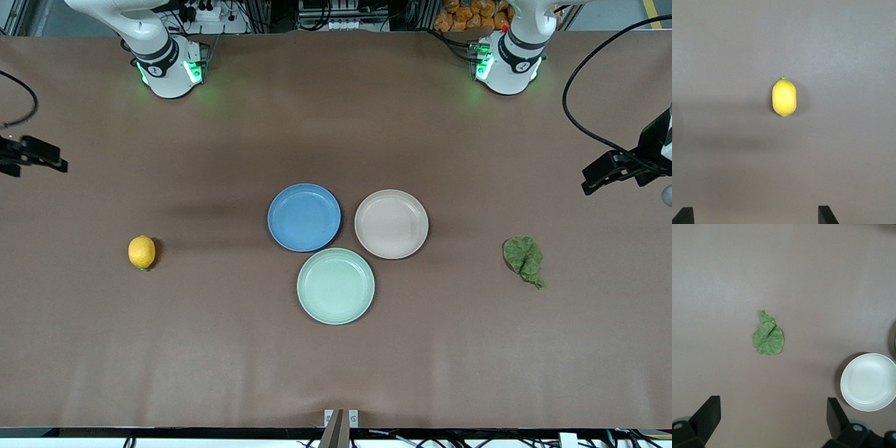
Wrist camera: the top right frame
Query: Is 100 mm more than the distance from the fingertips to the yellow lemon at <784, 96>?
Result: nope
